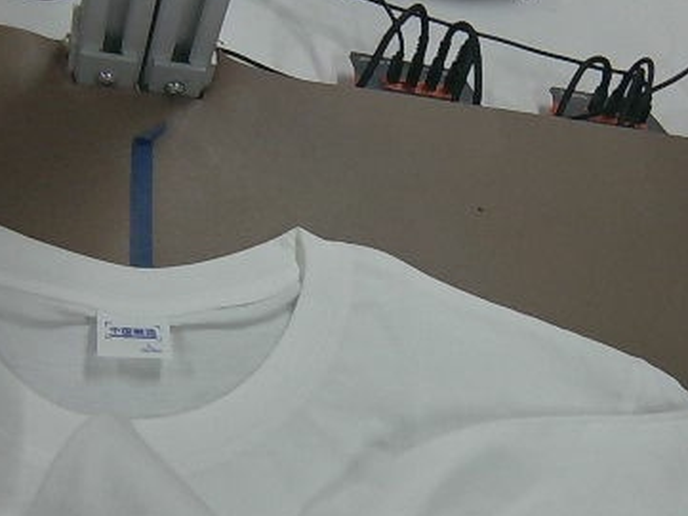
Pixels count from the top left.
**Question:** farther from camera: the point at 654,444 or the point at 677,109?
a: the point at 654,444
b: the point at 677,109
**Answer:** b

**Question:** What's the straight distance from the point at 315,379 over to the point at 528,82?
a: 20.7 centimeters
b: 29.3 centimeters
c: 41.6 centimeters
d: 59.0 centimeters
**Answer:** c

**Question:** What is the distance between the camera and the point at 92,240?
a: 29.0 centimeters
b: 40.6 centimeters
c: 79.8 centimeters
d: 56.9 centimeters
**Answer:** b

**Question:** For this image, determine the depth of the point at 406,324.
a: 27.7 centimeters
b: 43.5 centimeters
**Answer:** b

